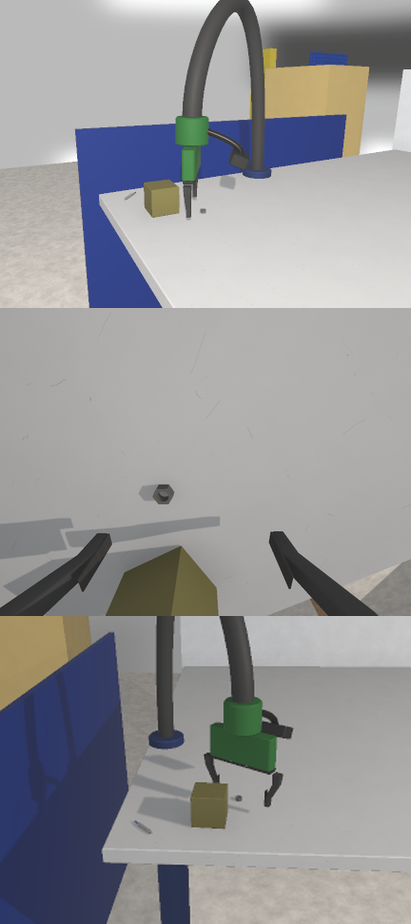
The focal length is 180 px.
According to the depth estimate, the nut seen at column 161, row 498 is 0.134 metres from the camera.
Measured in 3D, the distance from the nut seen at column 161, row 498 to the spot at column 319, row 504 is 0.122 metres.
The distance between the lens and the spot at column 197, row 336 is 0.100 metres.
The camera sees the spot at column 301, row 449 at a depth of 0.124 metres.
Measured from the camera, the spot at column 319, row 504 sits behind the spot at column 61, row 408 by 0.028 metres.
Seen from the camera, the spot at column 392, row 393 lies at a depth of 0.112 metres.
